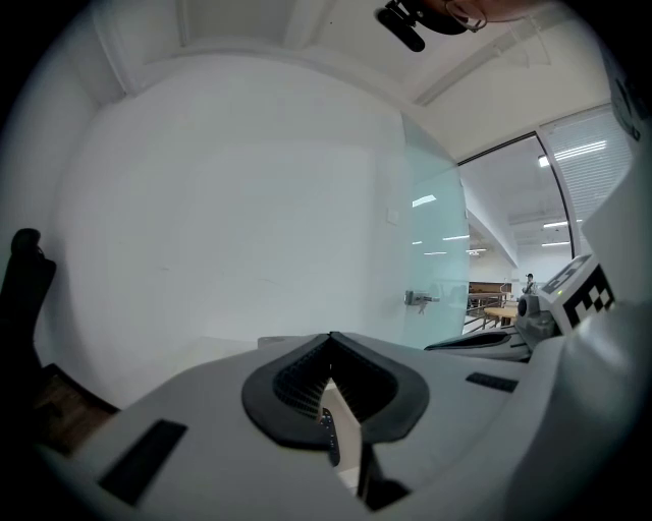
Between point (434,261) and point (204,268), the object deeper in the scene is point (434,261).
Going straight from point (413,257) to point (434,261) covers 22.1 cm.
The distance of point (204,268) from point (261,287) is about 23.4 cm.
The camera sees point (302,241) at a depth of 63.5 cm.
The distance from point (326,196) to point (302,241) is 24.3 cm.
